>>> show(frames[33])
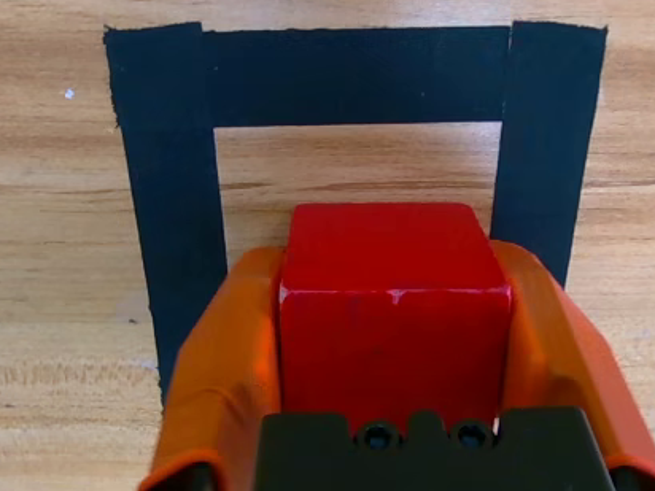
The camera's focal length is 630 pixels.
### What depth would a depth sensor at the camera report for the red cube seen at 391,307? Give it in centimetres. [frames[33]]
around 11.0 centimetres

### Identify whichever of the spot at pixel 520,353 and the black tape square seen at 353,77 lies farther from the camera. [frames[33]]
the black tape square seen at 353,77

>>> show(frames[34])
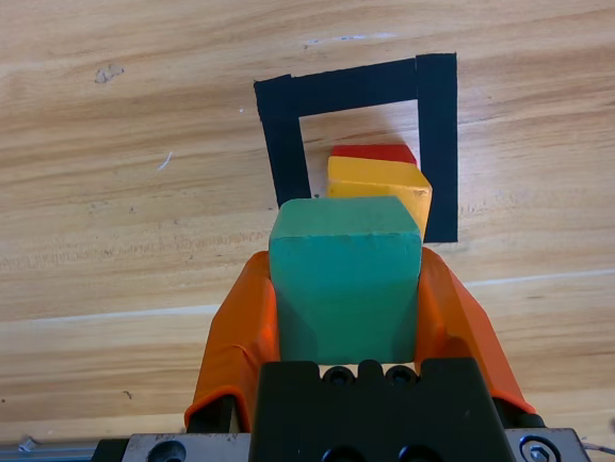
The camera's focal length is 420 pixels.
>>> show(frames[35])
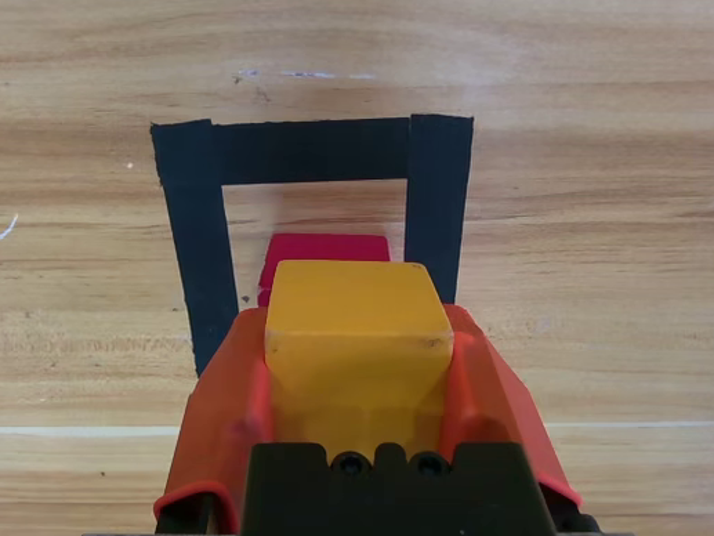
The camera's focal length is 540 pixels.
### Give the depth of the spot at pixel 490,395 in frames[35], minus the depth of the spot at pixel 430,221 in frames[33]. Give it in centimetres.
-3.0 centimetres

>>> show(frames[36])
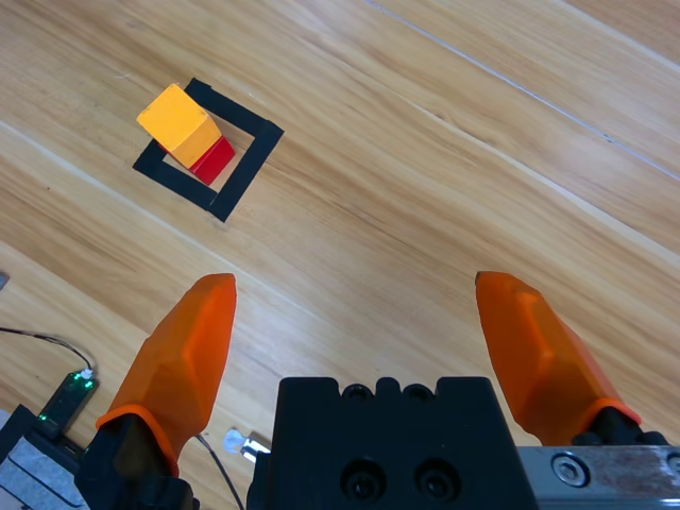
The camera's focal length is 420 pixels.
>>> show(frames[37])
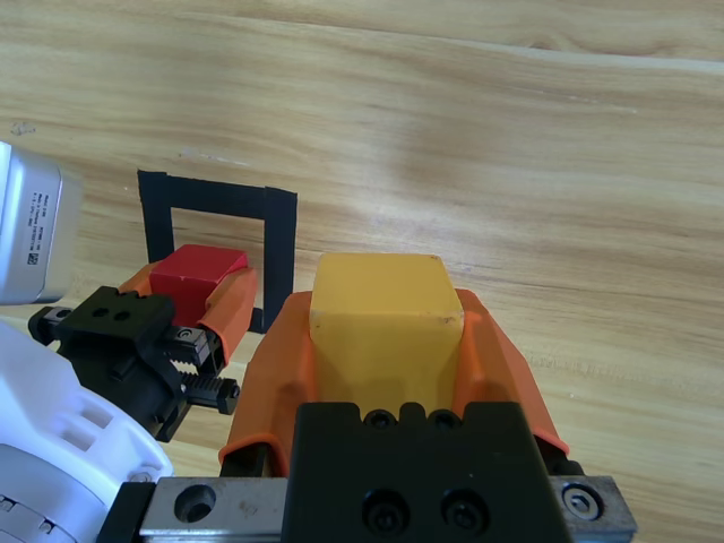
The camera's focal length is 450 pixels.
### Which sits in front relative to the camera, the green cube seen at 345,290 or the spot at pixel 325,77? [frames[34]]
the green cube seen at 345,290

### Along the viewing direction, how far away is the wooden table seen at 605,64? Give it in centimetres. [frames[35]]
around 16.7 centimetres

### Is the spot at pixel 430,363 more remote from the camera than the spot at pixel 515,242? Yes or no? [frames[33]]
no

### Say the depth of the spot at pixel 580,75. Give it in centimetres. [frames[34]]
around 20.4 centimetres

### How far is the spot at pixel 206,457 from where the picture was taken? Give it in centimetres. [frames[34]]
around 7.2 centimetres

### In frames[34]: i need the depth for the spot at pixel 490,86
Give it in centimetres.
around 20.9 centimetres

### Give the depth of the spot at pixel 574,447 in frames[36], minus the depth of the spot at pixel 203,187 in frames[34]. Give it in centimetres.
-16.8 centimetres

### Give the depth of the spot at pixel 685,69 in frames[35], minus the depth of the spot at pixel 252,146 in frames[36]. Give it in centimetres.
-21.7 centimetres

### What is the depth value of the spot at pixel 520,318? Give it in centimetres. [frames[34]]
around 25.8 centimetres

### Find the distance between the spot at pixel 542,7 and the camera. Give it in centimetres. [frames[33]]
around 12.3 centimetres

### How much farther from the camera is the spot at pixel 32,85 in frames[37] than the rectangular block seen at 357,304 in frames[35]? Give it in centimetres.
13.8 centimetres

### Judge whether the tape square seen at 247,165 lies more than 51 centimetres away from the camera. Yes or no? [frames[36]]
no

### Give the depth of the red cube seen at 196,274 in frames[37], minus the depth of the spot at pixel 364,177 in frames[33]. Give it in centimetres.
9.9 centimetres

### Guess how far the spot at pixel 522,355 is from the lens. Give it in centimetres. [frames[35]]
around 21.7 centimetres

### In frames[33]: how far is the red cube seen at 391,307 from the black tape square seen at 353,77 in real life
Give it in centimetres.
around 5.0 centimetres

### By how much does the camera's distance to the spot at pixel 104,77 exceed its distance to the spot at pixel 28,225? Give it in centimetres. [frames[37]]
around 12.5 centimetres

